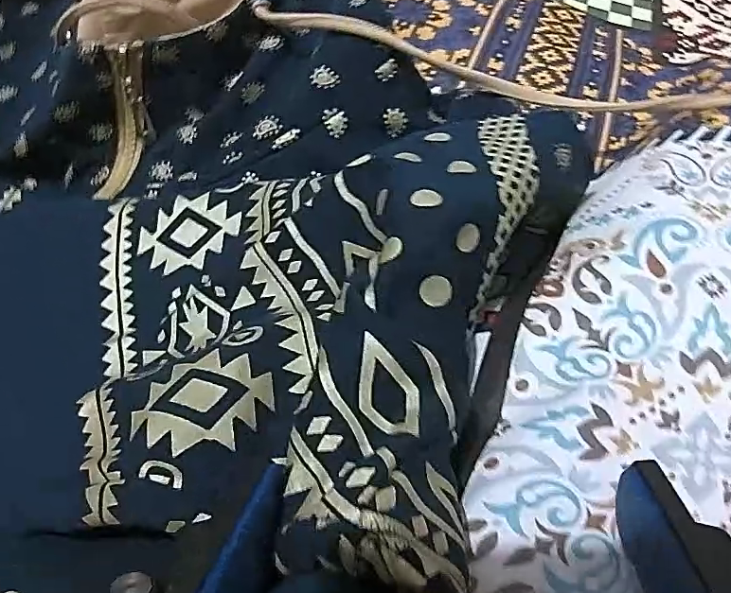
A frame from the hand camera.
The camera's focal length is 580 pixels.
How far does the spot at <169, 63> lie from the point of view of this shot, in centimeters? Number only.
22.9
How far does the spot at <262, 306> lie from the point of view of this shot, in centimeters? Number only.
17.7
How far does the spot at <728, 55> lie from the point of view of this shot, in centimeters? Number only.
26.1
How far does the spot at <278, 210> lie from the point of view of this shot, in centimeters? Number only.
19.3
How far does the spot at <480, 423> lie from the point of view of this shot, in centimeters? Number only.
13.3
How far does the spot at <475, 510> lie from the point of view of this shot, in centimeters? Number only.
11.3
